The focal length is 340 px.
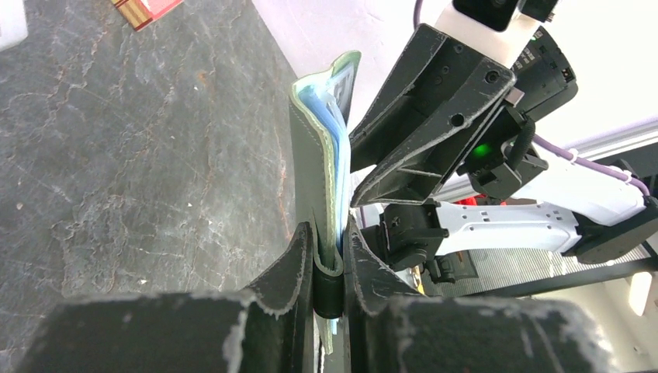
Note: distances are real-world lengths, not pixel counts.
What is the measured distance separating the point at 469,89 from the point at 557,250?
1.263ft

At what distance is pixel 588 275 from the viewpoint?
3954 mm

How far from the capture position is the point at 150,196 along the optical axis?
0.23 m

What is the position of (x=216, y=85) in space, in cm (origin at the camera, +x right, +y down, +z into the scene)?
(-12.4, -10.8, 35.4)

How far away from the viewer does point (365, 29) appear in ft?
1.91

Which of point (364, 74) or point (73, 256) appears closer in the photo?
point (73, 256)

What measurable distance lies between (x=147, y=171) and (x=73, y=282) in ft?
0.29

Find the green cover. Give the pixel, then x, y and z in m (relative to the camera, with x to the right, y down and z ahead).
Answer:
(314,156), at (-0.007, -0.010, 0.110)

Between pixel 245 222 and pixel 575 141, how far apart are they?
0.75 m

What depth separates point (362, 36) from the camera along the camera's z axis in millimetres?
590

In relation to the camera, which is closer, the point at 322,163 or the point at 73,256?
the point at 322,163

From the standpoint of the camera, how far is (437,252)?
1.526 ft

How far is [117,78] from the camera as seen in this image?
239 mm

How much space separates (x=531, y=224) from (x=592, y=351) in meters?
0.48

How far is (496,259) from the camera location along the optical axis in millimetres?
4300

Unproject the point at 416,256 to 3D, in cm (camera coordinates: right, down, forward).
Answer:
(10.9, 9.2, 44.6)

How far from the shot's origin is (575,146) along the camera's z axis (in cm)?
73.8

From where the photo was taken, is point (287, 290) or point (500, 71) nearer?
point (287, 290)
